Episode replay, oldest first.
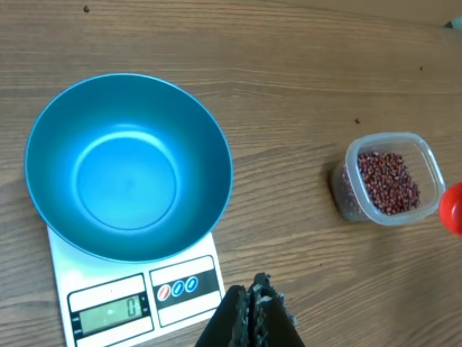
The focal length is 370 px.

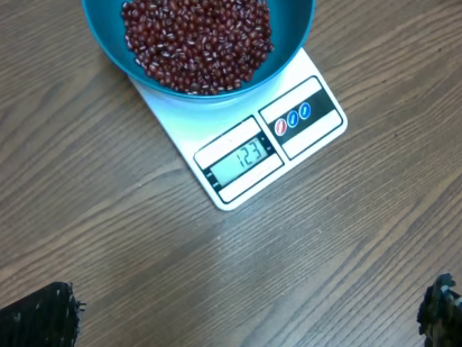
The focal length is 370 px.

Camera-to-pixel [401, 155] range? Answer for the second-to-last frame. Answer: Approx. 53.5 centimetres
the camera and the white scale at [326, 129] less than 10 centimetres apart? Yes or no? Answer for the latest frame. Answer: No
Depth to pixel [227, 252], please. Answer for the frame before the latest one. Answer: Approx. 42.0 centimetres
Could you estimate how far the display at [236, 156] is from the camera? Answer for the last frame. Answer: Approx. 33.4 centimetres
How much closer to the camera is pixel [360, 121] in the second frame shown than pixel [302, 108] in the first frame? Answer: 17.4 centimetres
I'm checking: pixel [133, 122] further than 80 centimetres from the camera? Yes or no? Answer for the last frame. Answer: No
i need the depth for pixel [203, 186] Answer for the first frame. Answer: Approx. 36.5 centimetres
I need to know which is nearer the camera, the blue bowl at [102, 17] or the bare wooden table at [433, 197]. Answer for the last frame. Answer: The blue bowl
